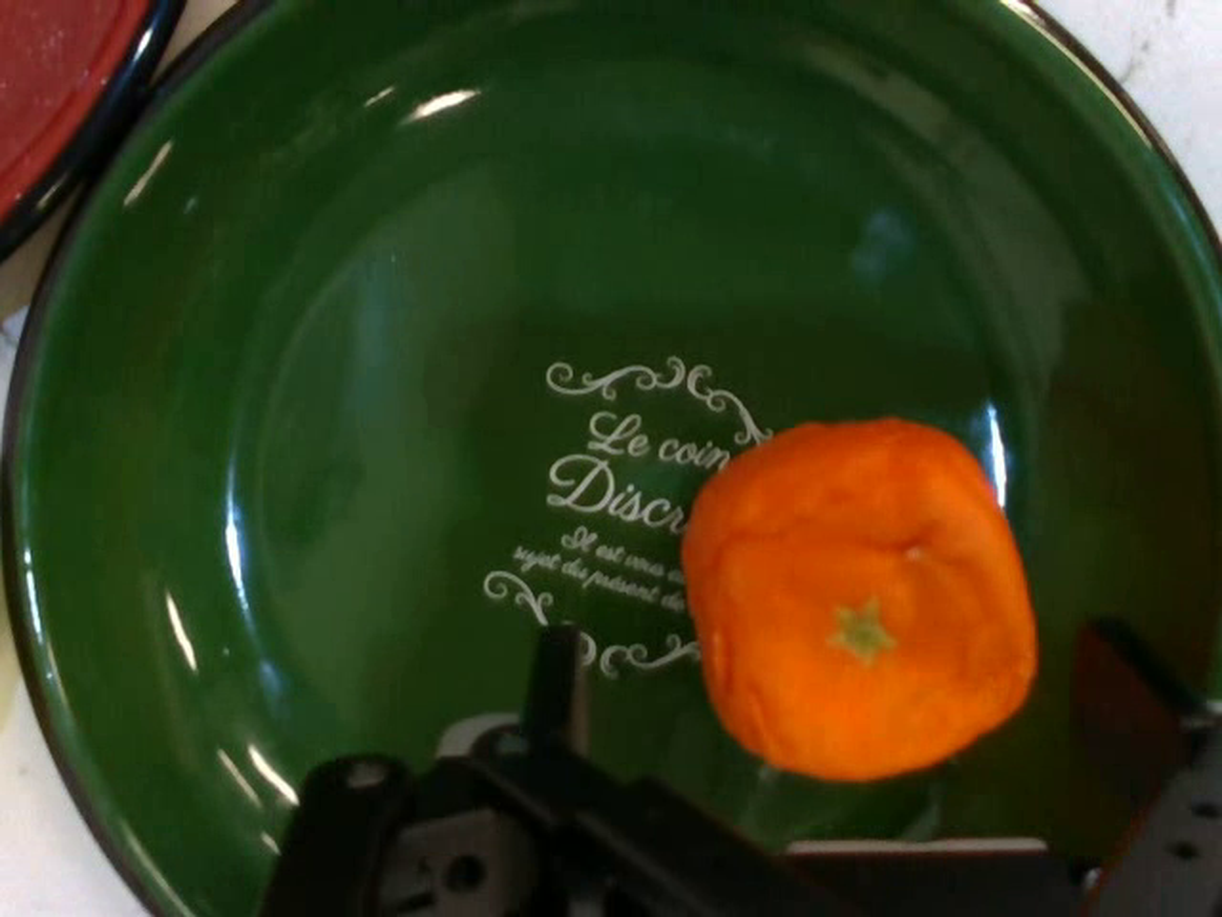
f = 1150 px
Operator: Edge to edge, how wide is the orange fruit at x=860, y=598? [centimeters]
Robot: Roughly 5.4 centimeters.
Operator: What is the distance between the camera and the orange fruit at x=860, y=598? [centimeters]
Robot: I'd estimate 18.6 centimeters.
